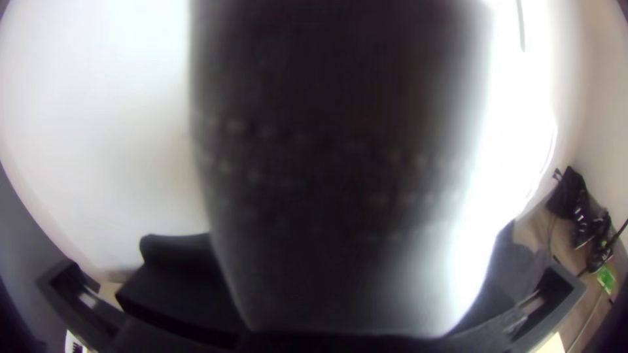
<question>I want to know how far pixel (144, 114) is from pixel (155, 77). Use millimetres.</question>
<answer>74 millimetres.</answer>
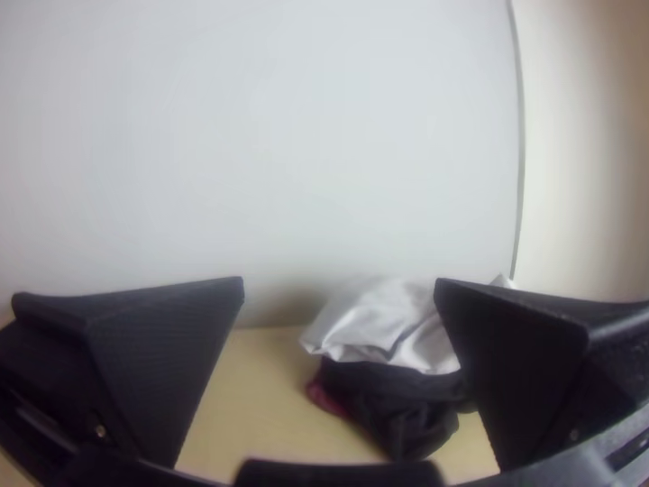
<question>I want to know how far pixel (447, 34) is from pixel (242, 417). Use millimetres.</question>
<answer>816 millimetres.</answer>
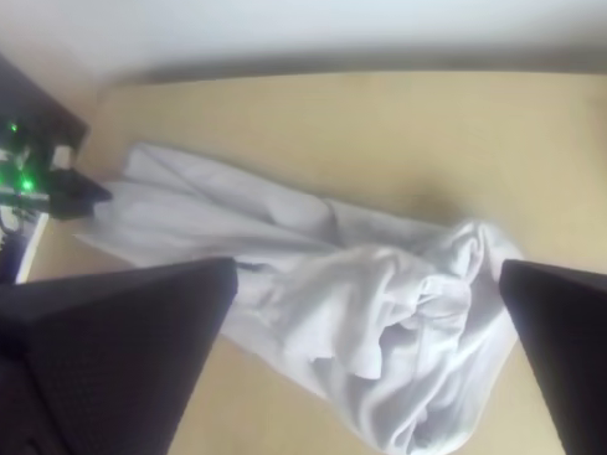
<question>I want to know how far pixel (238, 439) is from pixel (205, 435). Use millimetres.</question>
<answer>47 millimetres.</answer>
